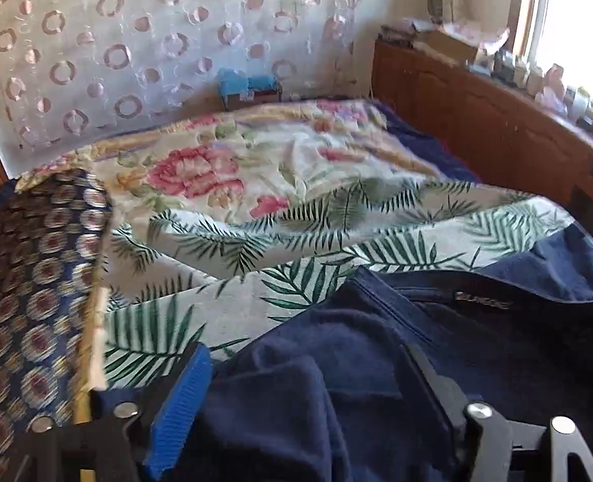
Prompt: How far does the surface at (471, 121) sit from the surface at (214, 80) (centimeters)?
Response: About 136.9 centimeters.

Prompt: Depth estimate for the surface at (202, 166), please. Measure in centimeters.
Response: The surface at (202, 166) sits about 81.4 centimeters away.

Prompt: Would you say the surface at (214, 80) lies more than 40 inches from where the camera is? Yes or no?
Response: Yes.

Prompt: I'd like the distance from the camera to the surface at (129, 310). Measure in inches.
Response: Around 7.6 inches.

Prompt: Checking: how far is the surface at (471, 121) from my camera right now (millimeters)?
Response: I'd estimate 1320 millimeters.

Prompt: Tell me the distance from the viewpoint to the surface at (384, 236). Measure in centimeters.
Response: Maybe 25.1 centimeters.

